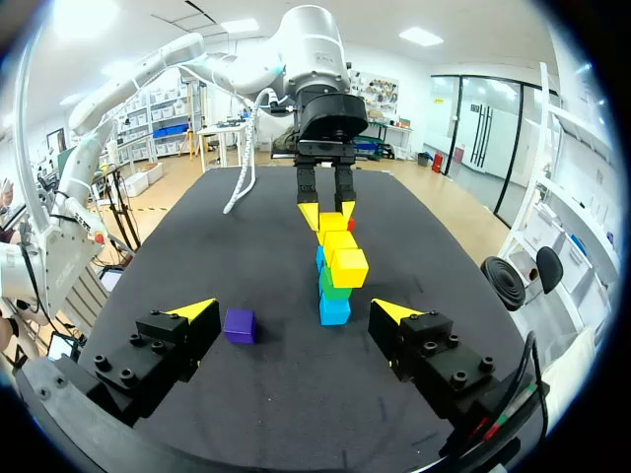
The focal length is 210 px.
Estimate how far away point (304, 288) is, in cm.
27.9
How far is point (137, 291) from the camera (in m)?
0.237
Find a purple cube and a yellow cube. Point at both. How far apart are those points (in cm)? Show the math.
Purple cube: at (240, 327), depth: about 19.1 cm
Yellow cube: at (349, 266), depth: about 19.3 cm
Offset across the image: about 12.7 cm
Depth offset = 19.3 - 19.1 = 0.2 cm
Straight-line distance = sqrt(offset across the image^2 + depth offset^2) = sqrt(12.7^2 + 0.2^2) = 12.7 cm
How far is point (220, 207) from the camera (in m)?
0.456
